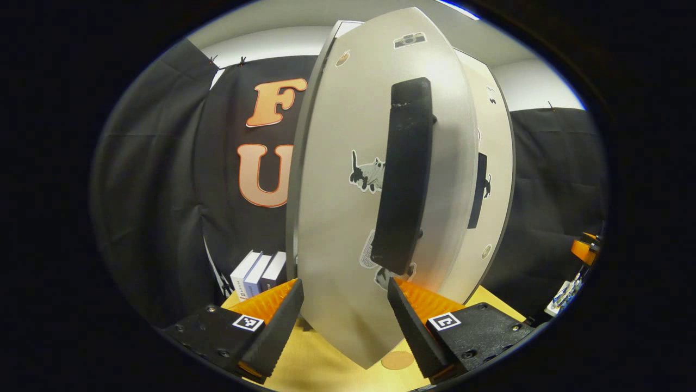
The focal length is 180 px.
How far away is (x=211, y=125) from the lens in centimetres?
59.8

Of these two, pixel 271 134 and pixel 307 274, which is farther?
pixel 271 134

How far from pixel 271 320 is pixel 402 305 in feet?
0.280

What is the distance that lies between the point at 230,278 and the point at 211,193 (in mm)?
559

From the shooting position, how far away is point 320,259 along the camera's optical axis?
0.257 meters

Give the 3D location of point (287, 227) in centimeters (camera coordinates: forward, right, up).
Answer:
(30.6, -11.1, -6.1)

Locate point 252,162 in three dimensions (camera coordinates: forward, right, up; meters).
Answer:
(0.683, -0.426, 0.185)

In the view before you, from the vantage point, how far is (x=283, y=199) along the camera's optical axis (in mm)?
727

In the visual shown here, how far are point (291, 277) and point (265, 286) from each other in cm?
7.6

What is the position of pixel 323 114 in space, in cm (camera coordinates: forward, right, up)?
(25.4, -3.9, 15.9)

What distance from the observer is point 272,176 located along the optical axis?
707mm

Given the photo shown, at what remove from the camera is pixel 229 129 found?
0.642 metres

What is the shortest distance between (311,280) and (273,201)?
538mm

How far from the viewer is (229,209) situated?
2.295ft

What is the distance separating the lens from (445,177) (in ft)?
0.375

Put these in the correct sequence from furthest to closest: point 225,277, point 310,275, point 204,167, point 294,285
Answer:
1. point 225,277
2. point 204,167
3. point 310,275
4. point 294,285

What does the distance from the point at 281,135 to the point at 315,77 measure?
483mm

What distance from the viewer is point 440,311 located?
0.242ft

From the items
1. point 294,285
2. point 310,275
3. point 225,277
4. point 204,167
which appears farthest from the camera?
point 225,277

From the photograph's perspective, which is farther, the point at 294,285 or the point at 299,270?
the point at 299,270

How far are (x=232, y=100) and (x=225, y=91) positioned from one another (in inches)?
4.68

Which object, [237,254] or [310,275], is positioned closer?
[310,275]

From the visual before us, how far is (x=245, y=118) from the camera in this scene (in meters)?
0.650
